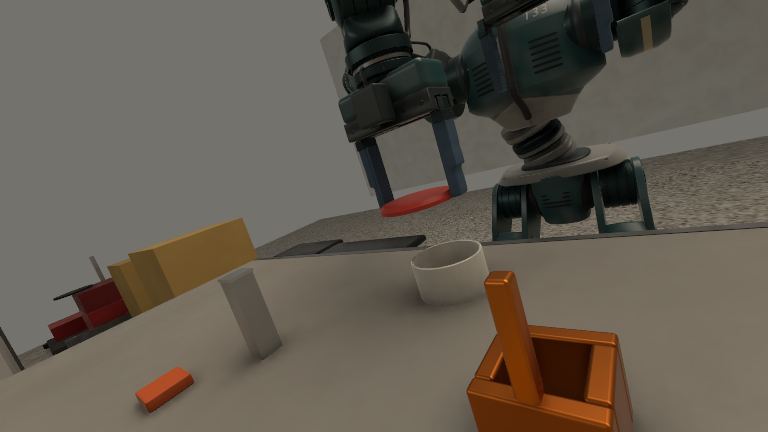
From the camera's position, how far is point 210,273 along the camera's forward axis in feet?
5.71

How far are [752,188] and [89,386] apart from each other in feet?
11.76

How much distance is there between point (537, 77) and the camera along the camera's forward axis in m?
0.63

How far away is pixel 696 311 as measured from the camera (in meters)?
0.20

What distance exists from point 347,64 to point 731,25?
283.81 inches

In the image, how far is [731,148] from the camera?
331.5 cm

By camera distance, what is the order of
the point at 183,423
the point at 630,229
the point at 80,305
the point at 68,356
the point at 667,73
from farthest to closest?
the point at 667,73 → the point at 80,305 → the point at 630,229 → the point at 68,356 → the point at 183,423

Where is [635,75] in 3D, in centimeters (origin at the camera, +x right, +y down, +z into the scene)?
(432.2, -241.5, 540.4)

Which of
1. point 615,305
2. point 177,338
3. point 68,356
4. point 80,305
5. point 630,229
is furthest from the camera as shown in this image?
point 80,305

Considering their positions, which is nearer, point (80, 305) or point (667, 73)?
point (80, 305)

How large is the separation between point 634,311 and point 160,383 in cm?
42.0

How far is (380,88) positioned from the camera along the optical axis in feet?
0.96

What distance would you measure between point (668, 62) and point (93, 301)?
29.031 feet

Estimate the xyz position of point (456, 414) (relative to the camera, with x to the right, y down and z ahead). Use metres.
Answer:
(0.043, 0.117, 0.185)

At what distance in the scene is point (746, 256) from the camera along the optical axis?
24.1 cm

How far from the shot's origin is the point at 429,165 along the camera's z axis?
8.34 m

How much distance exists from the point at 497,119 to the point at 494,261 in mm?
519

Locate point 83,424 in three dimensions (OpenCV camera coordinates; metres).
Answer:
(-0.292, 0.202, 0.305)

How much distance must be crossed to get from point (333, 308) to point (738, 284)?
35.6 centimetres

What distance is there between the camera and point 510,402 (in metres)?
0.13

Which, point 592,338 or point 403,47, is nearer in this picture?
point 592,338

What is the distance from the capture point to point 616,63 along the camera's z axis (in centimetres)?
549.8

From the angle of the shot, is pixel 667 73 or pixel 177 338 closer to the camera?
pixel 177 338
